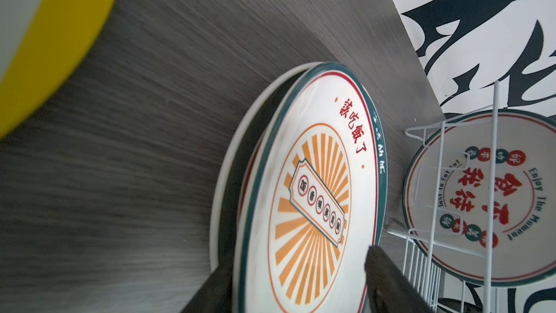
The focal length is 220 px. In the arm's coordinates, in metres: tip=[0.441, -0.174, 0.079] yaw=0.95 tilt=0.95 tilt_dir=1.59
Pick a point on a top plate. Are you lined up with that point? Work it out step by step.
Top plate: pixel (550, 196)
Spot straight below the gripper: (302, 259)
Offset right in the picture: about 0.263 m
Offset up in the picture: about -0.002 m
Picture right, in the arm's axes = (cos(yaw), sin(yaw)) = (cos(0.95), sin(0.95)) = (0.582, 0.813)
Picture up, in the arm's axes = (-sin(yaw), cos(yaw)) = (-0.813, 0.582)
Move = offset right * picture right + offset up * picture up = 0.263 * (0.582, 0.813) + (-0.002) * (-0.813, 0.582) = (0.155, 0.213) m
New position = tip + move = (0.441, -0.174) + (0.155, 0.213) = (0.596, 0.039) m
Distance to move = sqrt(0.155^2 + 0.213^2) = 0.263 m
Lined up (within 0.02 m)? 0.263 >= 0.02, so no
